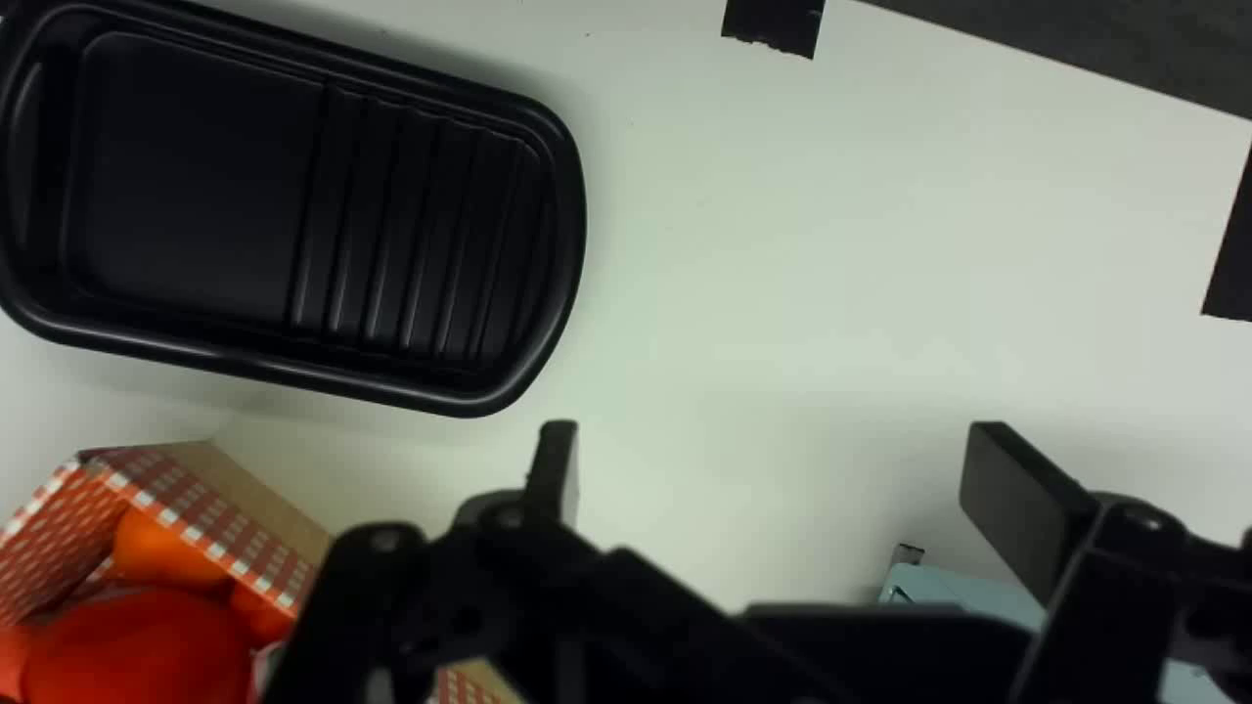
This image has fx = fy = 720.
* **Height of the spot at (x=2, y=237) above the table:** 22mm
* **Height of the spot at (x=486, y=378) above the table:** 20mm
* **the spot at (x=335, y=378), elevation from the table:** 25mm
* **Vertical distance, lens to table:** 369mm
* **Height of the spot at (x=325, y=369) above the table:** 24mm
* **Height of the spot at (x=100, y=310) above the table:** 15mm
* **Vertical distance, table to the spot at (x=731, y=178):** 0mm
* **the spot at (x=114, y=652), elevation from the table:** 99mm
